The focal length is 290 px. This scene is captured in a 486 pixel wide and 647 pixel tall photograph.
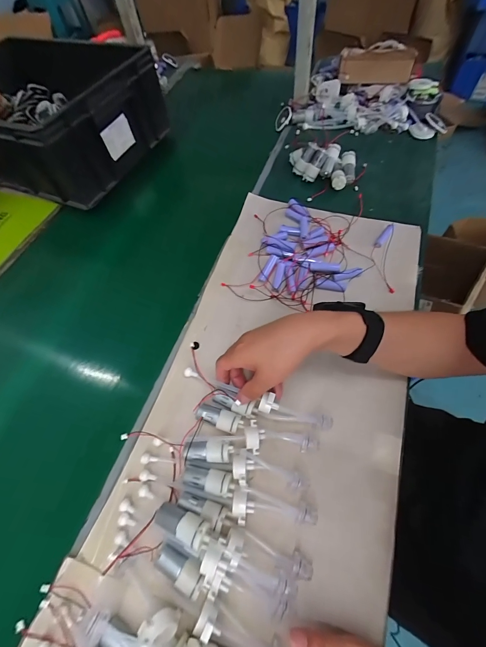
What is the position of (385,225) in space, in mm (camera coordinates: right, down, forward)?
(265, -183, 547)

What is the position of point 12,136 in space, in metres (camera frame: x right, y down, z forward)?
(-0.421, -0.341, 0.536)

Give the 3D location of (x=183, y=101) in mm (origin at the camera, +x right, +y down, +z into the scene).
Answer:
(-248, -919, 1217)

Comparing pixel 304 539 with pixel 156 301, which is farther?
pixel 156 301

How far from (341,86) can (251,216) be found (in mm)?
438

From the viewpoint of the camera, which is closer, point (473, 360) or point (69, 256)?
point (473, 360)

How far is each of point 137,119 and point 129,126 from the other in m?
0.034

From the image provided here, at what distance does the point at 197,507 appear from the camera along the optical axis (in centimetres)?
34.1

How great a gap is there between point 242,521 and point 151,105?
0.858 metres

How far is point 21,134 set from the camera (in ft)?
1.712

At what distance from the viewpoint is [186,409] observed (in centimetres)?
41.8

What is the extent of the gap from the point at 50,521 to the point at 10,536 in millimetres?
54

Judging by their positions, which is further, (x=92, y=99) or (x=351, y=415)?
(x=92, y=99)

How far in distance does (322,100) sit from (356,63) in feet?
0.312

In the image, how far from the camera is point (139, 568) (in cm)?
32.9

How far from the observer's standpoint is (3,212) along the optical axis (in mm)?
681

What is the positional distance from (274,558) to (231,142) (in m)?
1.551

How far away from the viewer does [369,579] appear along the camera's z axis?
320mm

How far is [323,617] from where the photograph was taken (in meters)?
0.304

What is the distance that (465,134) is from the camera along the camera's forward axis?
6.116 feet

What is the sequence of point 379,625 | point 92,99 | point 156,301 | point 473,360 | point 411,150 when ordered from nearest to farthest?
point 379,625, point 473,360, point 92,99, point 411,150, point 156,301

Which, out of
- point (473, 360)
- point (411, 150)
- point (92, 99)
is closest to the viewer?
point (473, 360)

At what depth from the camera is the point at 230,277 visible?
1.702ft
